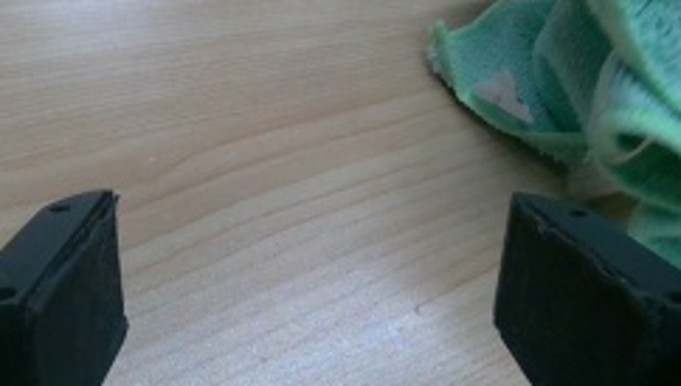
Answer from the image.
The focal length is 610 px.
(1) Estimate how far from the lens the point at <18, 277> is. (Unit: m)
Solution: 0.07 m.
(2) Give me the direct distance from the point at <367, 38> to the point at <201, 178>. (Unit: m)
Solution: 0.10 m.
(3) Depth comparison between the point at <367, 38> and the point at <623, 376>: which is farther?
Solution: The point at <367, 38>.
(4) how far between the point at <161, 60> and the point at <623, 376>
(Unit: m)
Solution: 0.18 m.
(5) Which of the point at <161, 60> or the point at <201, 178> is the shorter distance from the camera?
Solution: The point at <201, 178>.
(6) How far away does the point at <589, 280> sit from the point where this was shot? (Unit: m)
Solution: 0.09 m.
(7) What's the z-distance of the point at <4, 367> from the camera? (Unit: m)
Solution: 0.07 m.
